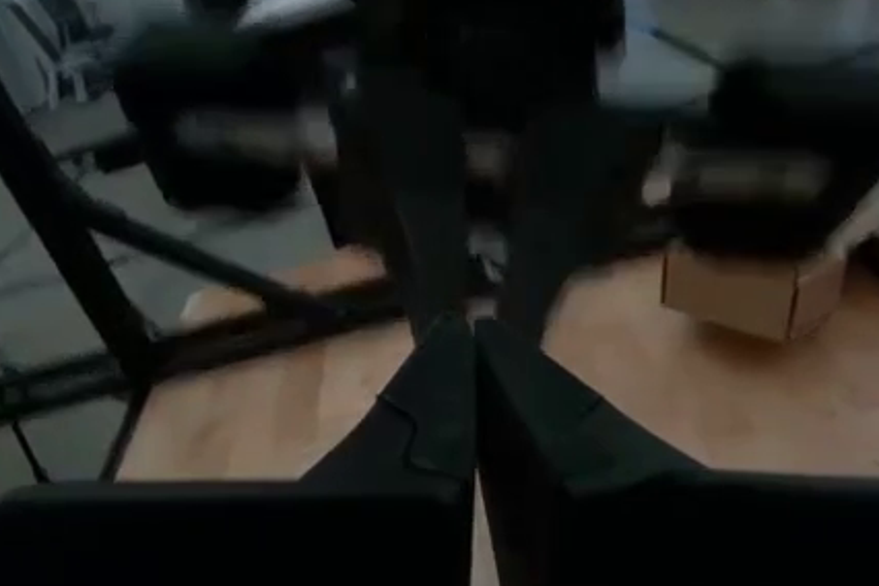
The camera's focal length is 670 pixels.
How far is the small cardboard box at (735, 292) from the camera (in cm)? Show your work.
True size ≈ 13.5 cm
Endpoints: (664, 289), (839, 298)
Apparent size = √((839 - 664)² + (298 - 289)²) = 175 px
Distance = focal length · true size / apparent size = 670 · 13.5 / 175 = 51.7 cm
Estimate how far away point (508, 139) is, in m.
0.175
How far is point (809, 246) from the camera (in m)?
0.179
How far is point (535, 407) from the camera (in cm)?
7.2
